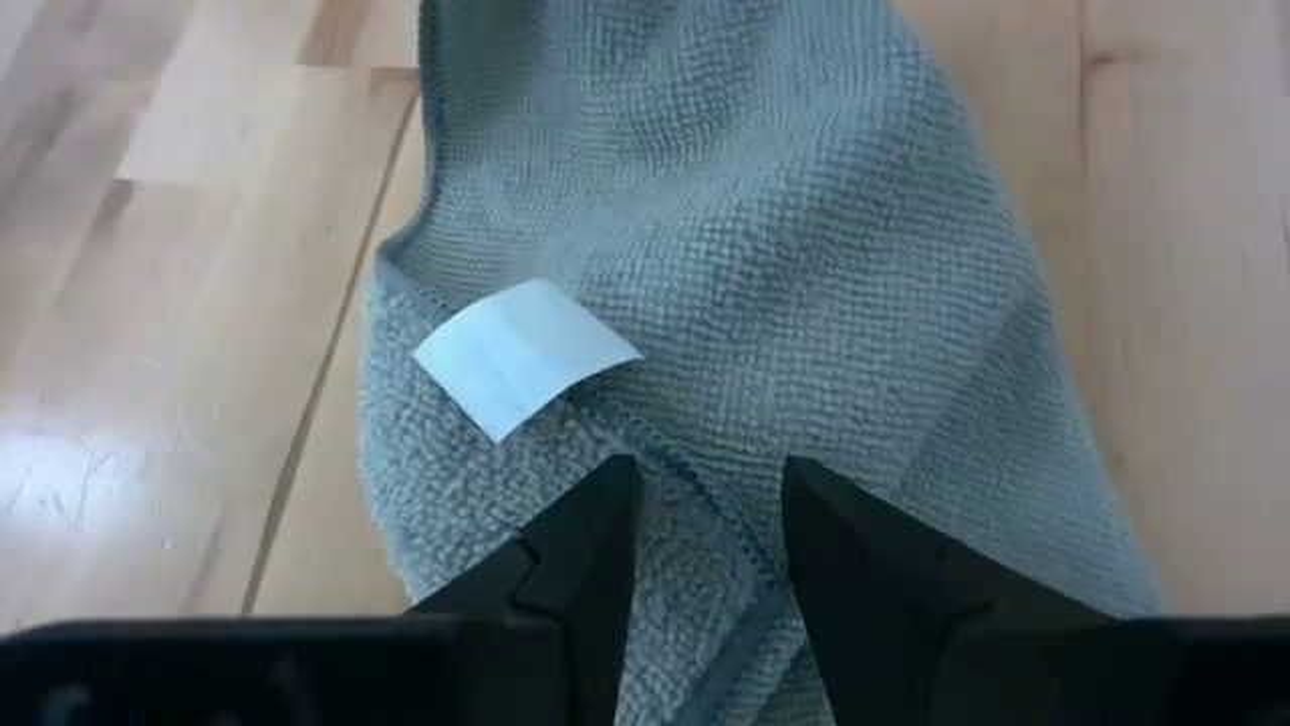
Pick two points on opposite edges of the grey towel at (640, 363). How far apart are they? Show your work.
Physical size ~ 14.0 cm
Endpoints: (361, 363), (1065, 363)
Size in the image = 1065 - 361 = 704 px
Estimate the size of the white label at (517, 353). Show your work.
Physical size ~ 3.0 cm
Endpoints: (450, 394), (590, 310)
Size in the image = sqrt((590 - 450)**2 + (394 - 310)**2) = 163 px
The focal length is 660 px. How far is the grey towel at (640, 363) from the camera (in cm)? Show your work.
Distance = focal length * physical size / size in the image = 660 * 14.0 / 704 = 13.1 cm
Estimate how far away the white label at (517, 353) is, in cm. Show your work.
Distance = focal length * physical size / size in the image = 660 * 3.0 / 163 = 12.1 cm
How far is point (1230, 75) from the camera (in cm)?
15.8
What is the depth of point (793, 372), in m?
0.119
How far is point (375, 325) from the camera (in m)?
0.134
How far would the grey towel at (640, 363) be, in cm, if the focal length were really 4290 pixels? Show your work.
Distance = focal length * physical size / size in the image = 4290 * 14.0 / 704 = 85.3 cm
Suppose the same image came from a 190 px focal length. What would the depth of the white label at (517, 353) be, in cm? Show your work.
Distance = focal length * physical size / size in the image = 190 * 3.0 / 163 = 3.5 cm
